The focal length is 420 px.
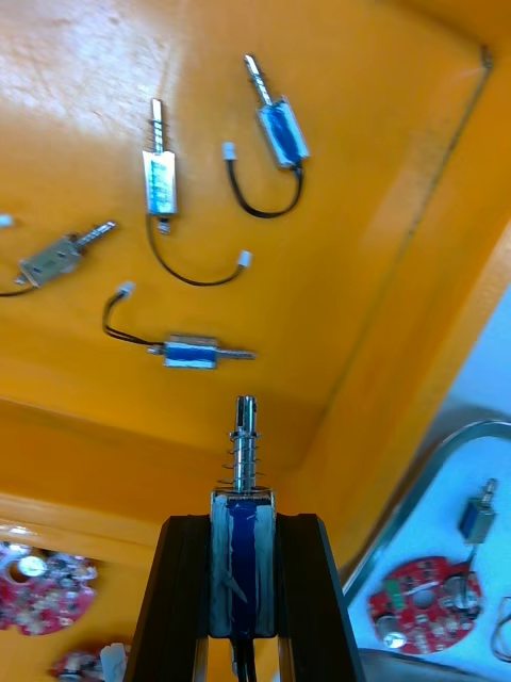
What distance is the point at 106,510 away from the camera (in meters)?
0.21

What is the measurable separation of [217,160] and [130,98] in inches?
1.99

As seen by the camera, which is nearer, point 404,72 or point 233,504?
point 233,504

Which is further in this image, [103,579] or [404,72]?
[103,579]

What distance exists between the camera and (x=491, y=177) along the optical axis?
0.19 metres

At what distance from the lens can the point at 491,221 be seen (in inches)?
7.20

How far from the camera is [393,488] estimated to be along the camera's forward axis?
8.50 inches

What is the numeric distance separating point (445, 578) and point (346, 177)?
12.37 inches

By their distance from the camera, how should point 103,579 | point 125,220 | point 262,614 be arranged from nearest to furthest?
point 262,614 → point 125,220 → point 103,579

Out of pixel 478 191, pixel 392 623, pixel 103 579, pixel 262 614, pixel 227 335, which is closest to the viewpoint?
pixel 262 614

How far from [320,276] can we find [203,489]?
14.2cm

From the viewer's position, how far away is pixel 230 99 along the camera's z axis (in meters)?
0.21

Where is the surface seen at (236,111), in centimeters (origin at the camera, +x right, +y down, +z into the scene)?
(-0.4, -11.0, 20.8)

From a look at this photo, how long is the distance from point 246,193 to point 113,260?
8.0 cm

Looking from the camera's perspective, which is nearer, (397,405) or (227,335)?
(397,405)

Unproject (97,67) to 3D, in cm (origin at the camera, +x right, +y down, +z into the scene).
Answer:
(-7.0, -12.5, 19.6)

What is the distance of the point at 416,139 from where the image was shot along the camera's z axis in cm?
22.0

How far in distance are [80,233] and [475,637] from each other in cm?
45.5

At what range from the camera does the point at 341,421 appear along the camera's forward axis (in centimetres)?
25.5

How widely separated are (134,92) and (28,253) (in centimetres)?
9.9

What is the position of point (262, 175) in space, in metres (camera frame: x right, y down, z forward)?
(0.009, -0.082, 0.220)

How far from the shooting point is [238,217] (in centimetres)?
22.6

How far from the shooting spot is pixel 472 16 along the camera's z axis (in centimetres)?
19.1
